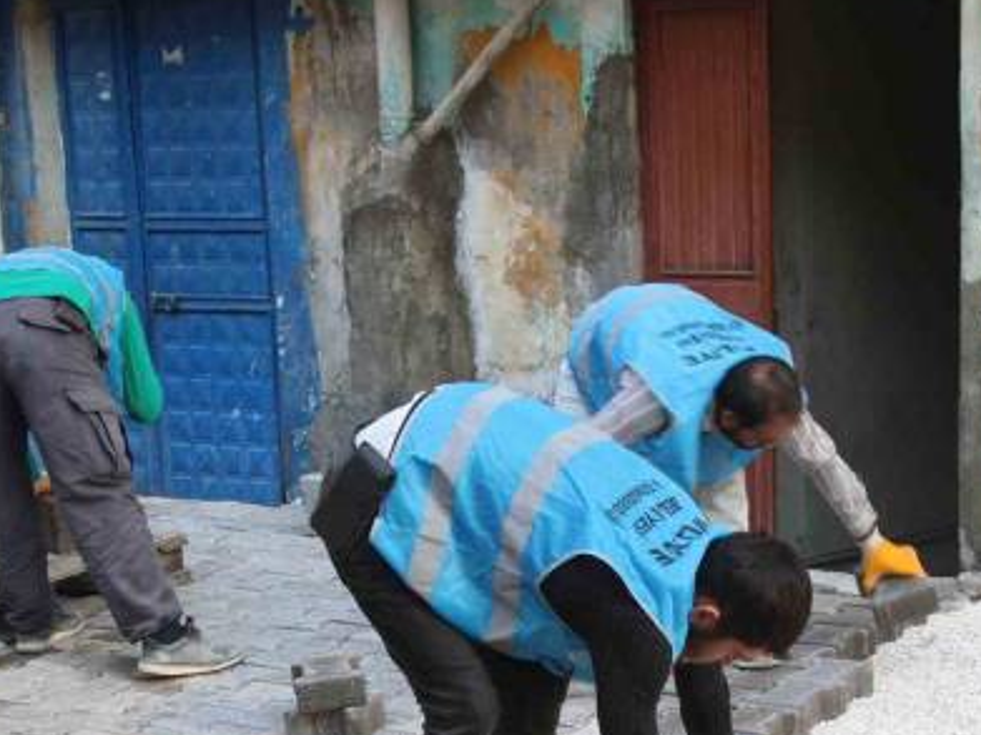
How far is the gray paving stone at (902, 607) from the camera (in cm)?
733.6
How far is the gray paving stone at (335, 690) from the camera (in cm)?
643.8
